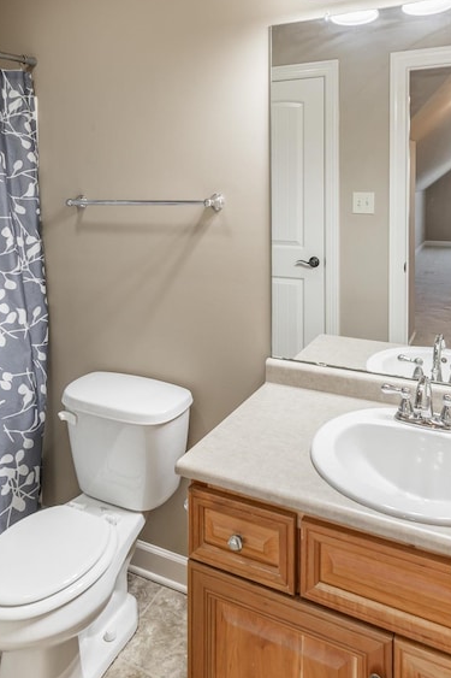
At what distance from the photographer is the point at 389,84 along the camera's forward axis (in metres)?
1.40

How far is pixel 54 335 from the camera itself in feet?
7.36

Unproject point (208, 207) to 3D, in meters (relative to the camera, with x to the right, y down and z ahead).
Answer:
(-0.06, -0.45, 1.76)

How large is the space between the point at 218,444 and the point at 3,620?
0.71m

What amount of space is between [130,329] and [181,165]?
644mm

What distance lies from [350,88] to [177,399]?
113 cm

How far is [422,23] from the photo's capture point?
51.7 inches

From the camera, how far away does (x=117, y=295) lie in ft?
6.69

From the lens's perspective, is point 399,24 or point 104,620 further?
point 104,620

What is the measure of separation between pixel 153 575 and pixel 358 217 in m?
1.57

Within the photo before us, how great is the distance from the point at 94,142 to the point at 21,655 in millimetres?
1614

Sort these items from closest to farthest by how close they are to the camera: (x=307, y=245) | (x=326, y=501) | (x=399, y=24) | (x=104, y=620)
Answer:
(x=326, y=501)
(x=399, y=24)
(x=307, y=245)
(x=104, y=620)

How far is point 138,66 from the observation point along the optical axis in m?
1.77

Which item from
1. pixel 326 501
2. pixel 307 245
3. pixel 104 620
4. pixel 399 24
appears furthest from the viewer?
pixel 104 620

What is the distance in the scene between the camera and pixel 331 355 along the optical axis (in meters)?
1.64

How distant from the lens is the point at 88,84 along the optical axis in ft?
6.23

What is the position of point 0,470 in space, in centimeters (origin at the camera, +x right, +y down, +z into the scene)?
(-85, 47, 217)

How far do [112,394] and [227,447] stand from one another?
703 millimetres

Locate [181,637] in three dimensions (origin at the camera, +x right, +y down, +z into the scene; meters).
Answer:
(-0.15, 0.98, 2.01)

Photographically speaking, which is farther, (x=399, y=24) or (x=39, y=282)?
(x=39, y=282)

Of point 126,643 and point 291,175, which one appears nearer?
point 291,175

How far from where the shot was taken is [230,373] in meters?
1.87

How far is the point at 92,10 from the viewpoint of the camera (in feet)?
5.95
